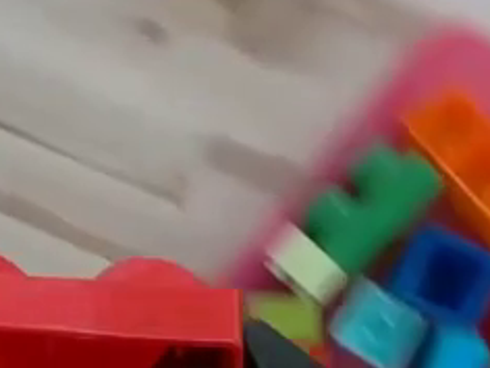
[request] Tell me the width of the block located at 376,329 in the real world.
a: 4cm
b: 6cm
c: 9cm
[reply] a: 4cm
[request] Tell me the width of the blue brick located at 447,275 in the real world.
a: 7cm
b: 4cm
c: 1cm
d: 2cm
[reply] b: 4cm
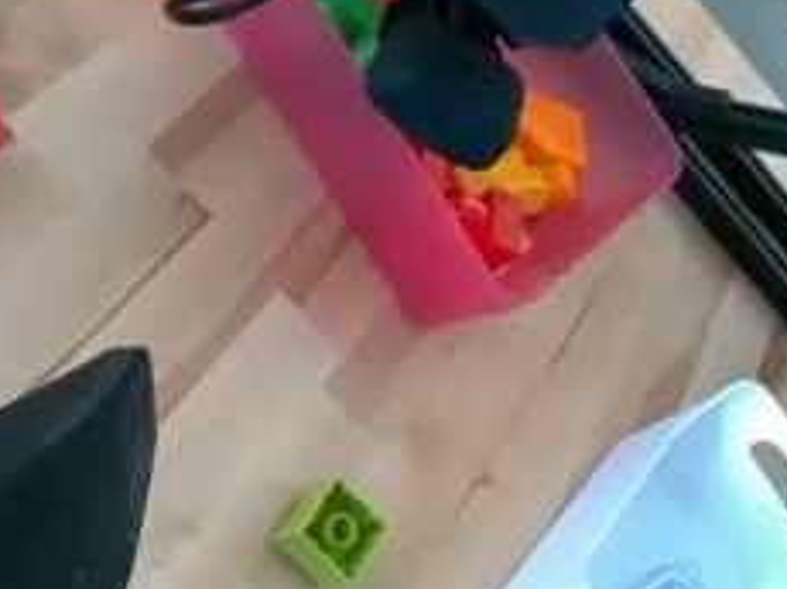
[request] Tell me the width of the small green brick located at 326,539 in the real world.
a: 1cm
b: 2cm
c: 4cm
[reply] c: 4cm
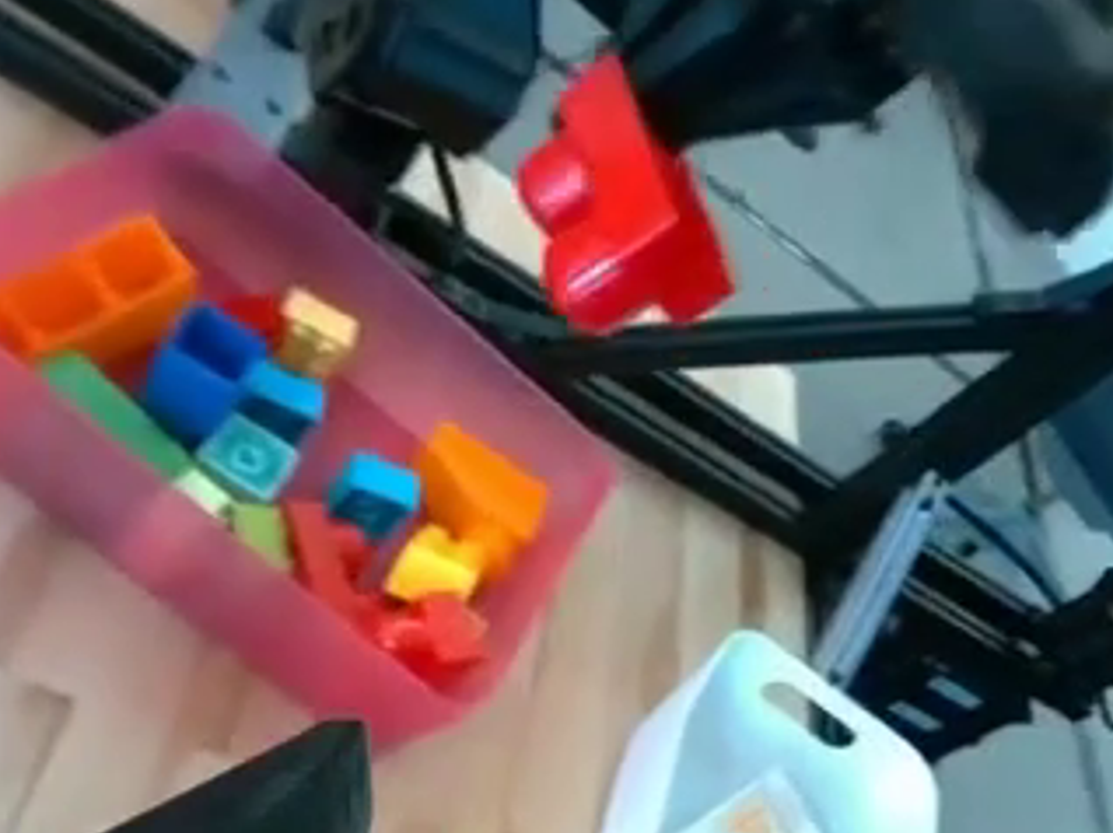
[request] Tell me the width of the small red plastic two-stud brick located at 607,190 in the real world.
a: 2cm
b: 8cm
c: 4cm
d: 18cm
[reply] c: 4cm
